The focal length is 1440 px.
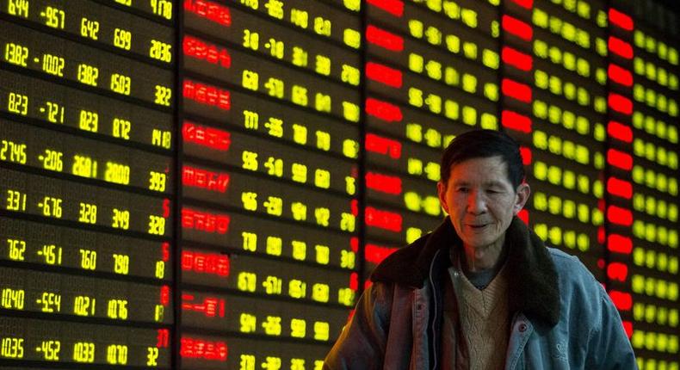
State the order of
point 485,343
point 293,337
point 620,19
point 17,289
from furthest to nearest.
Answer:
point 620,19
point 293,337
point 17,289
point 485,343

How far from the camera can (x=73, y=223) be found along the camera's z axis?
6297 millimetres

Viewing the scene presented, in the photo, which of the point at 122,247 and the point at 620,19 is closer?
the point at 122,247

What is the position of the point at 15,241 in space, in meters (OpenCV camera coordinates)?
(-1.37, 0.24, 6.05)

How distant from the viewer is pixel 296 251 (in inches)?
297

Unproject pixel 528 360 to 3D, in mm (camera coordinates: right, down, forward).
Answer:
(373, 348, 2838)

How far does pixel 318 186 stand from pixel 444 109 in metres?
1.43

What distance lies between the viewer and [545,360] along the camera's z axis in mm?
2879

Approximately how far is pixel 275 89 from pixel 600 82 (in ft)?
12.0

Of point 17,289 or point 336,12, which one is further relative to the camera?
point 336,12

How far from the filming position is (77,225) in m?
6.31

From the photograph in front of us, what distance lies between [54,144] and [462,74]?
348 cm

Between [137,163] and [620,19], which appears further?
[620,19]

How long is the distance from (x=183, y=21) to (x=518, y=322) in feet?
14.4

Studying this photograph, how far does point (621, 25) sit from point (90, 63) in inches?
210

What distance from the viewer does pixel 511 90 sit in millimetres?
9453

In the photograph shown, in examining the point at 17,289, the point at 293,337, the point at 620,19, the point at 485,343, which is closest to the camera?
the point at 485,343

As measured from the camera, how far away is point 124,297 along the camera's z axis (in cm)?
654

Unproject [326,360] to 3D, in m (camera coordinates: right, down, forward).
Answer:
(-0.03, 0.37, 3.01)

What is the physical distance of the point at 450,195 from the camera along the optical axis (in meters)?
2.85

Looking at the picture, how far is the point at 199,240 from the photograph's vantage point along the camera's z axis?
693 centimetres

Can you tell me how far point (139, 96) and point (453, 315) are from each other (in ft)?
13.1

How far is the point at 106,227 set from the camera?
6.46 metres
